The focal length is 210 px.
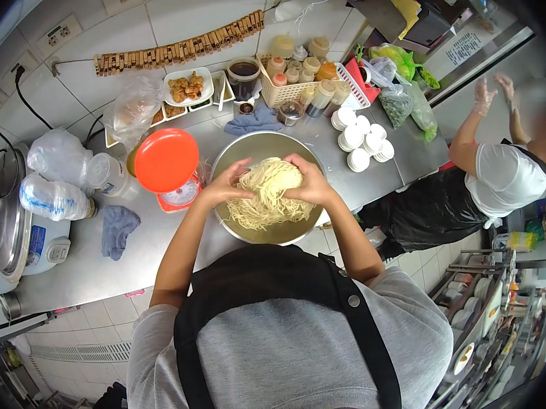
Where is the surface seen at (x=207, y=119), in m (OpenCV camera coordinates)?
(-0.218, -0.284, 0.636)

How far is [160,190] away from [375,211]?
125.3 centimetres

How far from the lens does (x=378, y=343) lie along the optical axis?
16.0 centimetres

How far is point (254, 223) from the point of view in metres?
0.583

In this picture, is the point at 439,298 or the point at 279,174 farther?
the point at 439,298

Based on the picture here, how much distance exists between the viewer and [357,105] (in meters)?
0.745

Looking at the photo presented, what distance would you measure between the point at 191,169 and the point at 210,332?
1.204 feet

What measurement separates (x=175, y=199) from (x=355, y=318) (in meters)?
0.526

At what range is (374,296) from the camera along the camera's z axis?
0.234 metres

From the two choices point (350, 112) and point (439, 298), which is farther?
point (439, 298)

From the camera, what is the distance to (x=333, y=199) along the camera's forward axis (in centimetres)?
40.4

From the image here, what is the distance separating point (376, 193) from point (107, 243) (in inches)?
37.00

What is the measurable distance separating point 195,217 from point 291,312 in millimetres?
271

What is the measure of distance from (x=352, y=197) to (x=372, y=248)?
1.098ft

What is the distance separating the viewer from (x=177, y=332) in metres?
0.198

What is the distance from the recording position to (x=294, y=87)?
58.2cm

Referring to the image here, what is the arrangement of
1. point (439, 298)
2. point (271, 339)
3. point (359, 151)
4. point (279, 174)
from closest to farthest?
point (271, 339)
point (279, 174)
point (359, 151)
point (439, 298)

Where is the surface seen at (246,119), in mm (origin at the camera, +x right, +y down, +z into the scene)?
(-82, -270, 624)

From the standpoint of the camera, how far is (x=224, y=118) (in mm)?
648

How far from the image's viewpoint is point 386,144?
0.654 meters

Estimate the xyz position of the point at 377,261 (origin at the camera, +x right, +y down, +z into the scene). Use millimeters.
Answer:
(214, 115, 379)

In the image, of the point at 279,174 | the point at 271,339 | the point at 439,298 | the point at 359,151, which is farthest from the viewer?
the point at 439,298

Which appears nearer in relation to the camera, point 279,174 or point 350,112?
point 279,174
